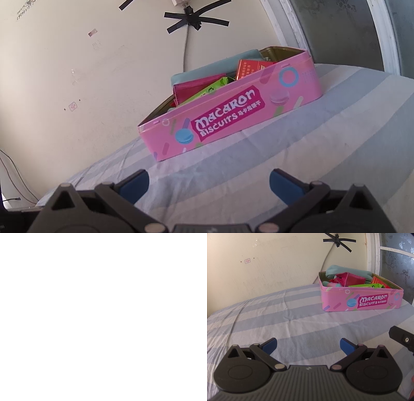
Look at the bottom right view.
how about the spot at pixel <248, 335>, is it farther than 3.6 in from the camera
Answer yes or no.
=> yes
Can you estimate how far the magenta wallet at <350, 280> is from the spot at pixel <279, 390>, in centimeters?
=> I'd say 29.5 cm.
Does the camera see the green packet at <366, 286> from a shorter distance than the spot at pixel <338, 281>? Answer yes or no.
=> yes
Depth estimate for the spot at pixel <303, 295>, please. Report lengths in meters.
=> I'd say 0.383 m.
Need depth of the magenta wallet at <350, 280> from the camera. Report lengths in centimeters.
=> Around 25.3 cm.
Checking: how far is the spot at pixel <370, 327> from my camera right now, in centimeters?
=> I'd say 18.9 cm.
